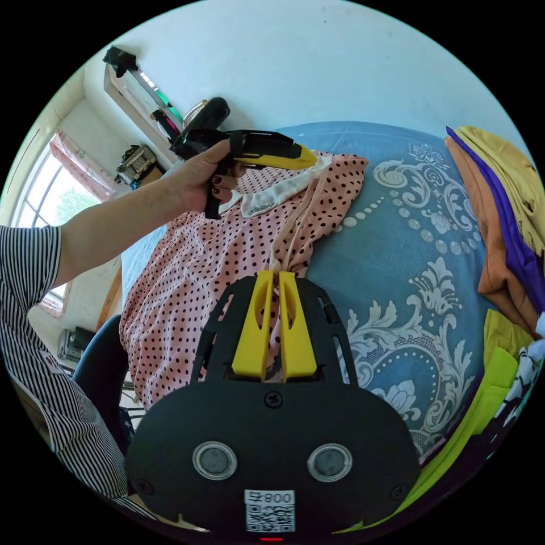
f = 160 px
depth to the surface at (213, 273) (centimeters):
30.7
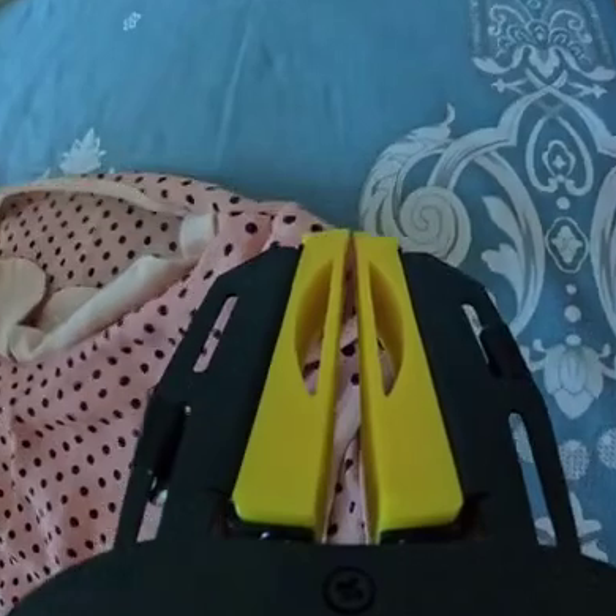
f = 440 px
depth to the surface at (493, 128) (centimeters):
29.0
